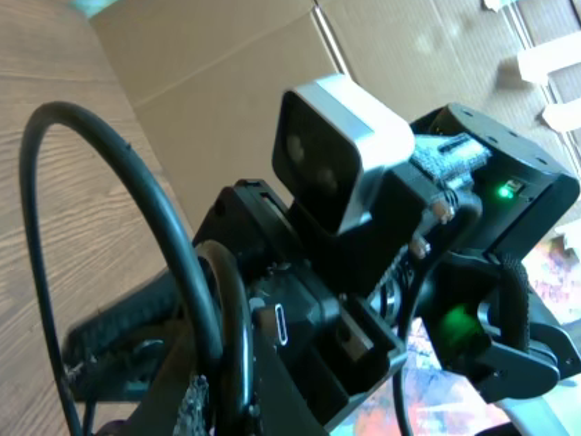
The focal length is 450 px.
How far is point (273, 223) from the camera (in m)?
0.186
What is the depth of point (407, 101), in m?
0.855
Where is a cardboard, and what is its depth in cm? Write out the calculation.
Location: (278, 11)
Opposite edges: (128, 92), (577, 27)
Size in the image = sqrt((577 - 128)^2 + (92 - 27)^2) = 454 px
Real size: about 85.4 cm
Depth = focal length * real size / size in the image = 450 * 85.4 / 454 = 84.6 cm
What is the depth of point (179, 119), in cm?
96.3
